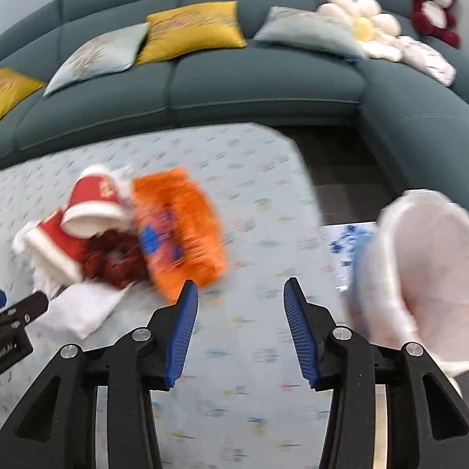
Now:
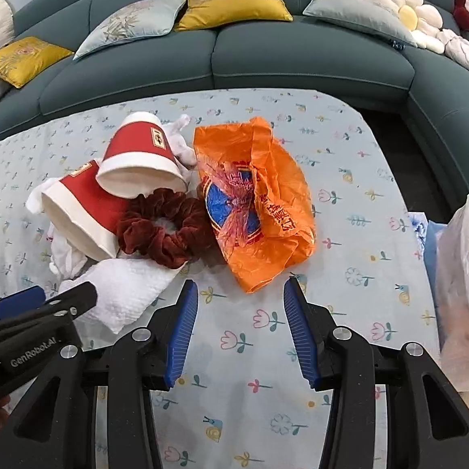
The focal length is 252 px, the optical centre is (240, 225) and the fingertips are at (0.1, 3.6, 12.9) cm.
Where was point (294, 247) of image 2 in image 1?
[202, 270]
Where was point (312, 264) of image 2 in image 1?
[225, 282]
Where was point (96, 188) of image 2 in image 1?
[63, 231]
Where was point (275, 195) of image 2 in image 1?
[192, 229]
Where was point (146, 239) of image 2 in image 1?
[101, 268]
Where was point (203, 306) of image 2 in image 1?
[143, 317]
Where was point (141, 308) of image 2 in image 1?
[100, 320]
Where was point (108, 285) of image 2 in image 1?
[75, 303]
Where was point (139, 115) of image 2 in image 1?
[92, 168]
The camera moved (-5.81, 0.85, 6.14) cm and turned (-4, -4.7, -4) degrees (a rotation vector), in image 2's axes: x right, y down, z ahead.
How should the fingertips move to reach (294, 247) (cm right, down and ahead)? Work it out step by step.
In image 1: (202, 270)
Lens distortion: small
With the camera's turn undone = (202, 270) rotated by (4, 4.7, 4) degrees = (221, 250)
Disparity in x = 221 - 294 = -73 px
Pixels from centre = 221 - 240 = -19 px
Depth = (focal length * move right - pixels from centre * move ahead) / disparity = (252 * (-5.81) - (-19) * 6.14) / (-73) = (-1464.12 - (-116.66)) / (-73) = -1347.46 / (-73) = 18.5 cm
Right of the camera = (x - centre x) * depth / focal length = (294 - 240) * 18.5 / 252 = 4.0 cm
Down from the camera = (y - centre y) * depth / focal length = (247 - 225) * 18.5 / 252 = 1.6 cm
Offset = (right, down, depth) - fingertips = (4.0, 1.6, 18.5) - (0.1, 3.6, 12.9) = (3.9, -2.0, 5.6) cm
Between the fingers? no
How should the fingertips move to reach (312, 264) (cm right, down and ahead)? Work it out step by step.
In image 1: (225, 282)
Lens distortion: small
With the camera's turn undone = (225, 282) rotated by (4, 4.7, 4) degrees = (242, 263)
Disparity in x = 242 - 312 = -70 px
Pixels from centre = 242 - 240 = 2 px
Depth = (focal length * move right - pixels from centre * move ahead) / disparity = (252 * (-5.81) - 2 * 6.14) / (-70) = (-1464.12 - 12.28) / (-70) = -1476.4 / (-70) = 21.1 cm
Right of the camera ≈ 6.2 cm
Down from the camera ≈ 3.4 cm
Offset = (right, down, depth) - fingertips = (6.2, 3.4, 21.1) - (0.1, 3.6, 12.9) = (6.1, -0.2, 8.2) cm
Between the fingers? no
